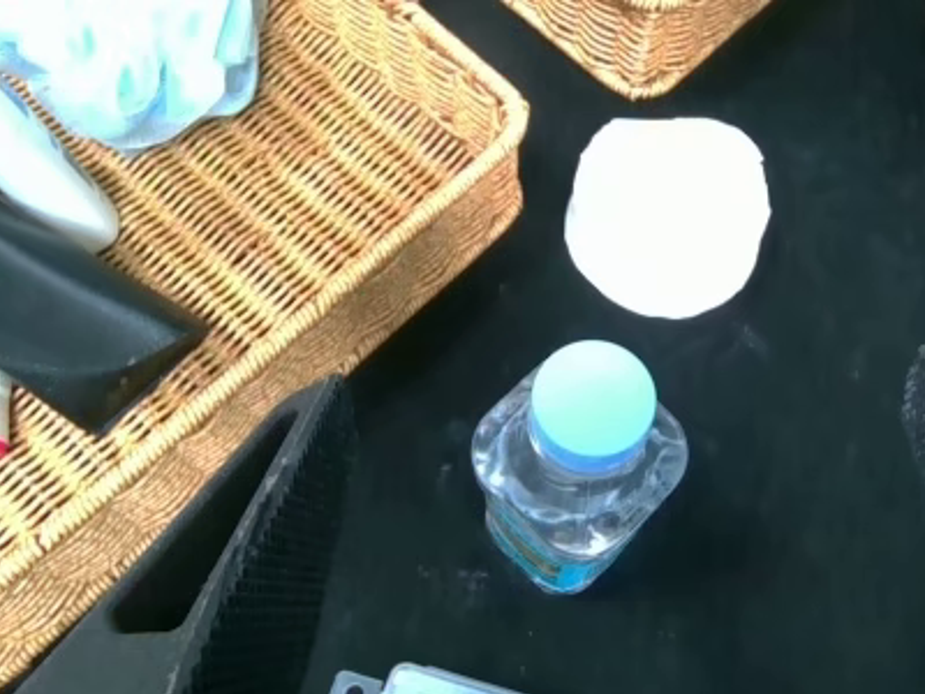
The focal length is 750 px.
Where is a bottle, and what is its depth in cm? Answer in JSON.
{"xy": [579, 454], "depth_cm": 18.3}
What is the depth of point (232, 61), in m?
0.331
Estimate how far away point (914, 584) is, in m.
0.342
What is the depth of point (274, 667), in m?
0.089
